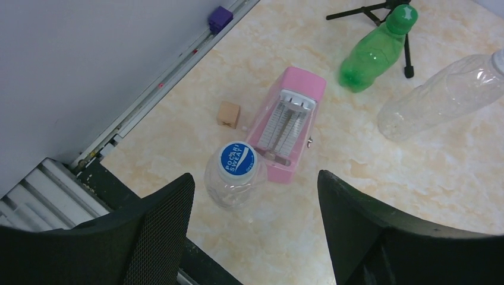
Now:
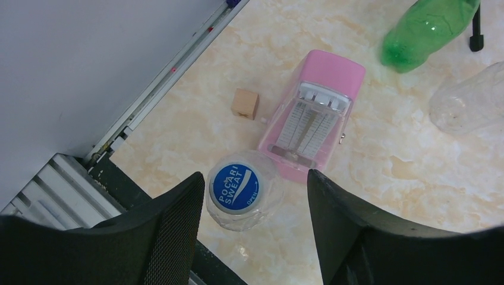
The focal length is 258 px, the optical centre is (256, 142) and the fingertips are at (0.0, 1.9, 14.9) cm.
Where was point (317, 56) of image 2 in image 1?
[293, 70]
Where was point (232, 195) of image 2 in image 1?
[235, 164]
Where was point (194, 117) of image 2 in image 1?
[181, 126]
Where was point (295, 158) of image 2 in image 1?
[273, 157]
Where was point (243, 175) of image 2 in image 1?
[243, 151]
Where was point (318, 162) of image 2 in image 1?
[291, 161]
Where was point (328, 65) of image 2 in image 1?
[300, 77]
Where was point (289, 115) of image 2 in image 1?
[271, 116]
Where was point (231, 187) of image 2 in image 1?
[234, 159]
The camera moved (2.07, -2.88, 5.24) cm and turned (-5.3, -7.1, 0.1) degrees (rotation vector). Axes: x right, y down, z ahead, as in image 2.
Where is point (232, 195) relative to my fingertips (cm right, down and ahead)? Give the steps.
In image 1: (235, 164)
Lens distortion: small
Without the rotation = (235, 164) rotated by (5.3, 7.1, -0.1) degrees = (267, 140)
Parallax in y = 140 - 195 = -55 px
Pixels from centre = 140 - 142 = -2 px
Depth = (focal length · move down - pixels from centre · move ahead) / parallax = (258 · (-2.88) - (-2) · 5.24) / (-55) = (-743.04 - (-10.48)) / (-55) = -732.56 / (-55) = 13.3 cm
Right of the camera = (x - centre x) · depth / focal length = (232 - 256) · 13.3 / 258 = -1.2 cm
Down from the camera = (y - centre y) · depth / focal length = (195 - 142) · 13.3 / 258 = 2.7 cm
Offset = (right, down, depth) - fingertips = (-1.2, 2.7, 13.3) - (0.0, 1.9, 14.9) = (-1.2, 0.8, -1.6) cm
Between the fingers? yes
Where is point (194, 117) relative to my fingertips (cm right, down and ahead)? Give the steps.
In image 1: (181, 126)
Lens distortion: small
Without the rotation = (181, 126) rotated by (5.3, 7.1, -0.1) degrees = (214, 103)
Parallax in x = 214 - 194 = 20 px
Pixels from centre = 214 - 256 = -42 px
Depth = (focal length · move right - pixels from centre · move ahead) / parallax = (258 · 2.07 - (-42) · 5.24) / 20 = (534.06 - (-220.08)) / 20 = 754.14 / 20 = 37.7 cm
Right of the camera = (x - centre x) · depth / focal length = (194 - 256) · 37.7 / 258 = -9.1 cm
Down from the camera = (y - centre y) · depth / focal length = (117 - 142) · 37.7 / 258 = -3.7 cm
Offset = (right, down, depth) - fingertips = (-9.1, -3.7, 37.7) - (0.0, 1.9, 14.9) = (-9.1, -5.6, 22.8) cm
Between the fingers? no
